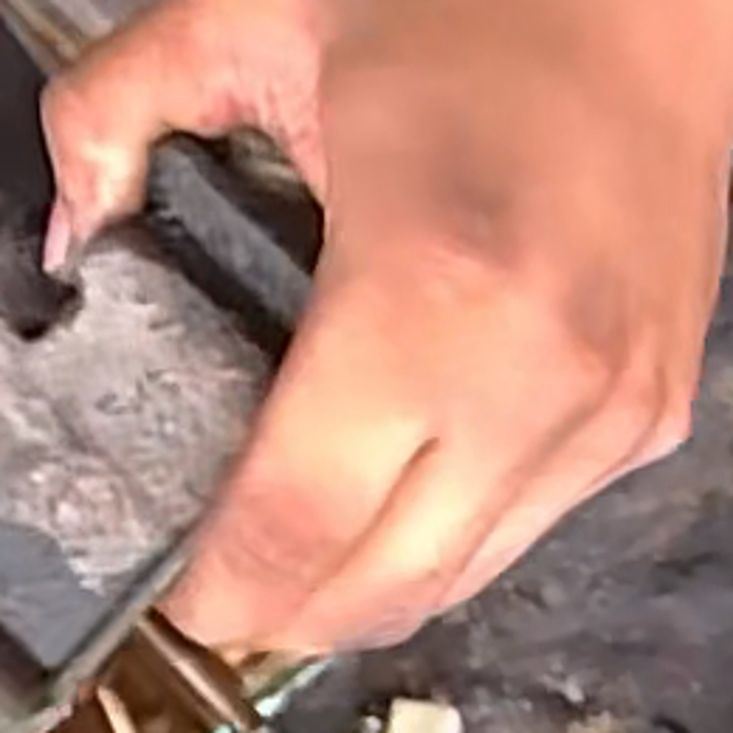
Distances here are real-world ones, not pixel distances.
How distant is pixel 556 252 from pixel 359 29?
1.85 inches

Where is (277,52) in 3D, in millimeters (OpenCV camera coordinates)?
(-13, -48, 250)

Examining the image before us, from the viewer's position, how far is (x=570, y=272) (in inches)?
9.22

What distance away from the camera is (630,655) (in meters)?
0.446

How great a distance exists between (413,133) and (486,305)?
0.029 metres

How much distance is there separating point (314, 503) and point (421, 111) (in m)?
0.060

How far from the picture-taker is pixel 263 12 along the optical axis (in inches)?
9.82

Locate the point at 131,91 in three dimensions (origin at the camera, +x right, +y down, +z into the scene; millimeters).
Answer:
(-36, -42, 253)

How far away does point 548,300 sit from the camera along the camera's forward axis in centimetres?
23.1

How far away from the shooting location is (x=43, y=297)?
0.892 feet

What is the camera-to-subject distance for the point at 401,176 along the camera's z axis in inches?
9.17

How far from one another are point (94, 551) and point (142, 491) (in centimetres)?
1.2

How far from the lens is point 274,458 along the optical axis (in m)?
0.229

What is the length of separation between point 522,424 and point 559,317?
1.7 cm

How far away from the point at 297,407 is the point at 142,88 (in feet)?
0.194

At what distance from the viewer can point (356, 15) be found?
0.249 metres

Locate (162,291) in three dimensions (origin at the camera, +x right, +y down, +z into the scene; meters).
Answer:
(-0.031, -0.011, 0.248)

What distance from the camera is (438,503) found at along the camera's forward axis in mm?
243
